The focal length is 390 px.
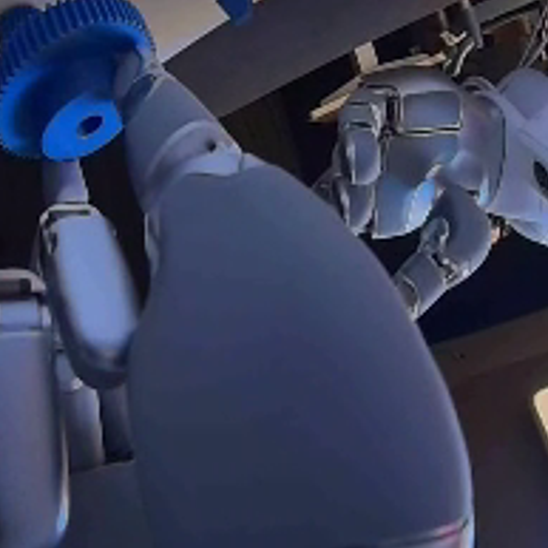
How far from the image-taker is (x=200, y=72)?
35.7 cm

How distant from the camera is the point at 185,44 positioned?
26.2 cm

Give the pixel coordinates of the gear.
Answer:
[69, 75]

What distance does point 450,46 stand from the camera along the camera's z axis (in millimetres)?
1296

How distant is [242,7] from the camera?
19.3 centimetres

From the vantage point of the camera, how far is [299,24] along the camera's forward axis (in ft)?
1.147

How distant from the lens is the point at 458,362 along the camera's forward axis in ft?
8.742
